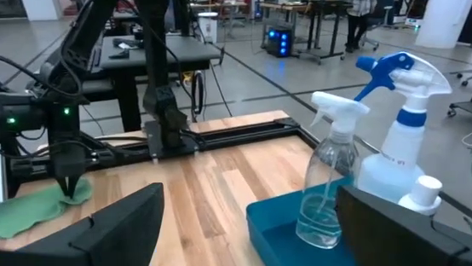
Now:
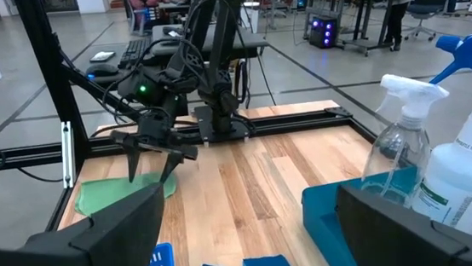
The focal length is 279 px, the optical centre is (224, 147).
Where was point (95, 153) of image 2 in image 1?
[33, 176]
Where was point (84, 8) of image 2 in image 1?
[33, 16]
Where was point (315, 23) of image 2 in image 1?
[271, 33]
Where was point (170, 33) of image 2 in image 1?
[121, 45]
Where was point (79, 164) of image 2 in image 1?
[13, 189]
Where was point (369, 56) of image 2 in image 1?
[322, 65]
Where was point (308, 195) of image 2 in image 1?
[253, 210]
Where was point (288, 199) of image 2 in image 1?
[236, 214]
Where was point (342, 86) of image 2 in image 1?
[298, 93]
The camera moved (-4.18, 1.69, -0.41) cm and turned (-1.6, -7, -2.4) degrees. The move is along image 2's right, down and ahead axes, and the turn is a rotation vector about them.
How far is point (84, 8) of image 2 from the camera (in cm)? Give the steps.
Same point in image 1: (33, 16)
Lens distortion: small
With the camera's turn undone = (33, 16) rotated by (1.6, 7, 2.4) degrees = (83, 9)
Parallax in x = 83 - 84 = -1 px, too small to triangulate
Depth: about 601.4 cm
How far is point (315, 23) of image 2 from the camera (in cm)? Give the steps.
Same point in image 1: (271, 33)
Lens distortion: small
With the camera's turn undone = (271, 33) rotated by (1.6, 7, 2.4) degrees = (313, 23)
Parallax in x = 313 - 315 = -2 px, too small to triangulate
Depth: about 493.0 cm
